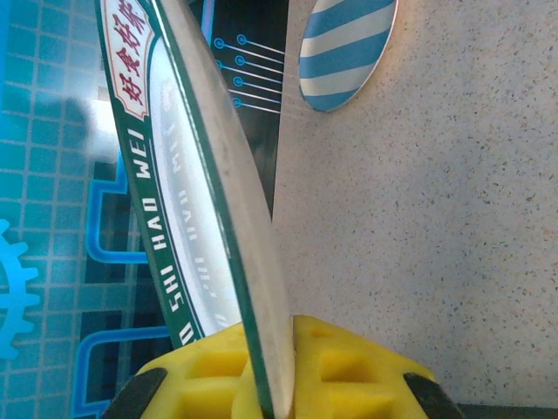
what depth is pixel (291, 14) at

It's roughly 61.1cm from the lens.

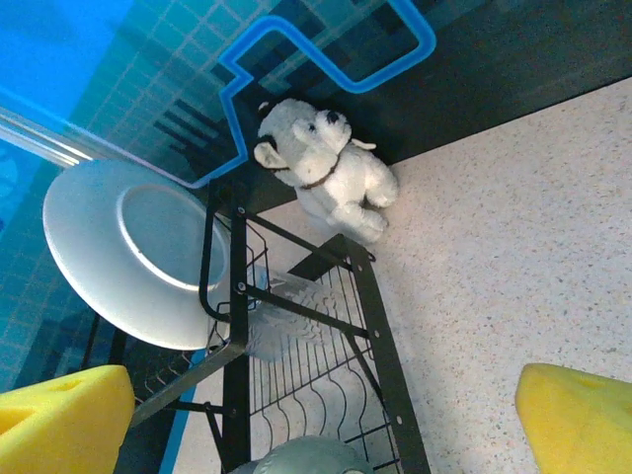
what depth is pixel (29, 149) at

It's roughly 71.6cm from the lens.

